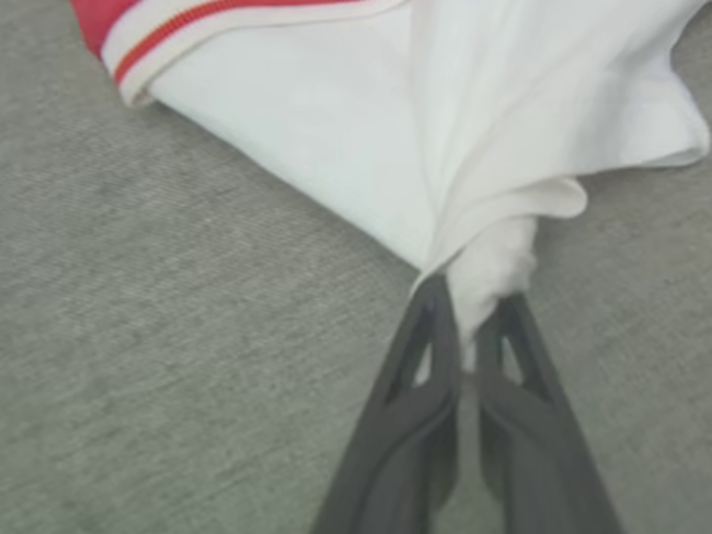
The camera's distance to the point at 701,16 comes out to 15cm.
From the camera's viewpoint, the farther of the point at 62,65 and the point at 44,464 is the point at 62,65.
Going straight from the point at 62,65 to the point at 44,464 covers 9cm.
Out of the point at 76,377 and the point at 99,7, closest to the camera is the point at 76,377.
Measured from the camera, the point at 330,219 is 15cm away.
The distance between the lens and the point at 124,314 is 15cm.
